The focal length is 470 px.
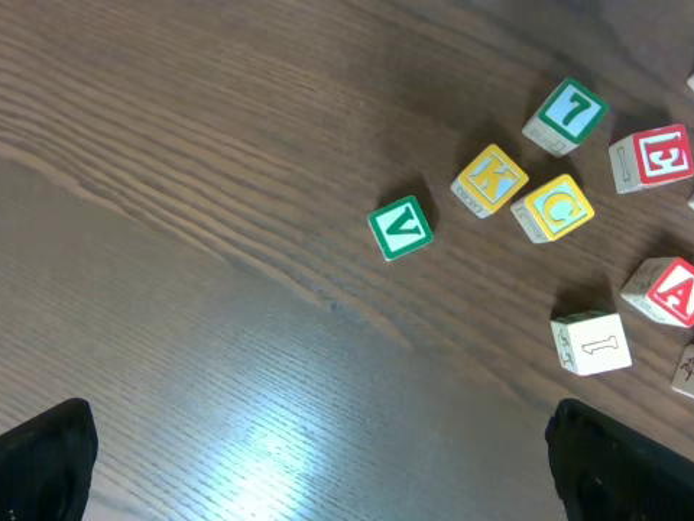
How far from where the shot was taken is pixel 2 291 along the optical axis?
12.89 inches

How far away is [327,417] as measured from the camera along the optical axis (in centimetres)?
31.2

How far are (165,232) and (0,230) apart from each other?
129mm

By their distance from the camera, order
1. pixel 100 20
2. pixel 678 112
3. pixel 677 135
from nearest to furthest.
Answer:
1. pixel 677 135
2. pixel 678 112
3. pixel 100 20

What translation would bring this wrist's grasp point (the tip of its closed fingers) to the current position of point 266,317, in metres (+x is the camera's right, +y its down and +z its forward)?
(-0.048, 0.005, 0.221)

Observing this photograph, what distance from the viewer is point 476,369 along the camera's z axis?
0.307 metres

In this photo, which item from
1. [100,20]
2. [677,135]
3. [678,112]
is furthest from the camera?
[100,20]

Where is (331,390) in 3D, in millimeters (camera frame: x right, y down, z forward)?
(-11, 86, 312)

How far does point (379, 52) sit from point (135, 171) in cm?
18.9

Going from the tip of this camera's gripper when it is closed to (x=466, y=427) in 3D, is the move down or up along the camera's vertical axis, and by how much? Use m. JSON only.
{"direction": "down", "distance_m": 0.074}

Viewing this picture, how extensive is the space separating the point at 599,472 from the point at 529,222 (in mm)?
228

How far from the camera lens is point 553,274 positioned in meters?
0.307

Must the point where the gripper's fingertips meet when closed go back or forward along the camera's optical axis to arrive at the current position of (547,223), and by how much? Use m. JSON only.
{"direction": "forward", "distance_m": 0.184}

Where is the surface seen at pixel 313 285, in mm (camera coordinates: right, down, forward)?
(-23, 17, 315)

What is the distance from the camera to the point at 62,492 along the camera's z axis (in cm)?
8.1

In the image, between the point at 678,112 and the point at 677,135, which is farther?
the point at 678,112

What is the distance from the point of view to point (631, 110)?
1.006 feet

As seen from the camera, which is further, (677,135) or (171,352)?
(171,352)

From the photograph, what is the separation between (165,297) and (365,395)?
0.500 ft

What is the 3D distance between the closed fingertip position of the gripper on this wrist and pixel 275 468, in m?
0.246

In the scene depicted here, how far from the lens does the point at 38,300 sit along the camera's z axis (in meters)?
0.326

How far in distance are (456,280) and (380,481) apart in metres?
0.141

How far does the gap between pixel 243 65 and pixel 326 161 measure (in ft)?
0.295

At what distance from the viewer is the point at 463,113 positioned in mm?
313

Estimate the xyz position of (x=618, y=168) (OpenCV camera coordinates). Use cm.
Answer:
(16.6, -5.6, 29.8)

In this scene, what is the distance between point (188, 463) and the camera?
0.316 m
